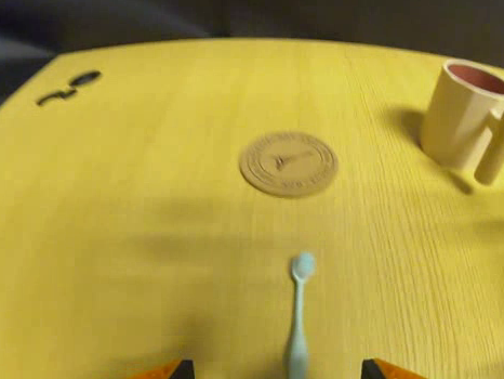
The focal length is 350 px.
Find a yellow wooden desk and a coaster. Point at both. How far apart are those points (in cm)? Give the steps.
Yellow wooden desk: at (76, 250), depth ≈ 24.4 cm
Coaster: at (290, 164), depth ≈ 31.4 cm
Difference across the image ≈ 19.3 cm
Depth difference = 31.4 - 24.4 = 7.0 cm
Distance = sqrt(difference across the image^2 + depth difference^2) = sqrt(19.3^2 + 7.0^2) = 20.5 cm
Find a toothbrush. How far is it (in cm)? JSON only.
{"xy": [296, 369], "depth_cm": 19.4}
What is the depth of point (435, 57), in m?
0.509
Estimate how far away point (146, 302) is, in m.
0.221
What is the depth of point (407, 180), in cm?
30.6
